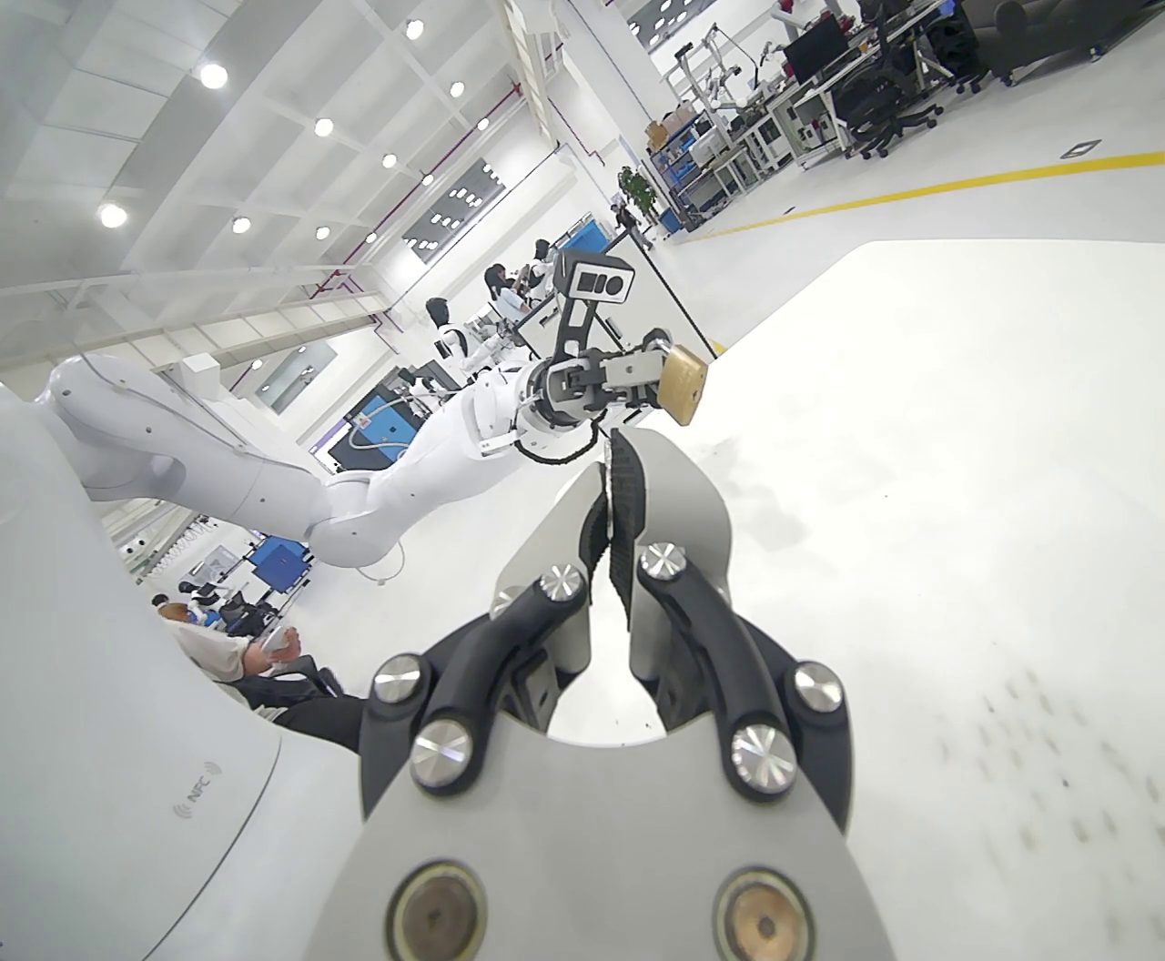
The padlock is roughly 32 mm across.
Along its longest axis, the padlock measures 50 mm.
